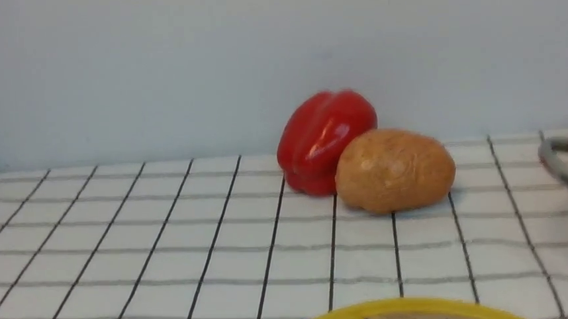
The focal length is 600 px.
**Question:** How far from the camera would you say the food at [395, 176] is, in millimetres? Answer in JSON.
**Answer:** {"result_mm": 426}

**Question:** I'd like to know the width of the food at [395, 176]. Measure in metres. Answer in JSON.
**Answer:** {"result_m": 0.060}

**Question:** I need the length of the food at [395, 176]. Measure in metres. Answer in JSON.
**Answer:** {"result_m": 0.087}

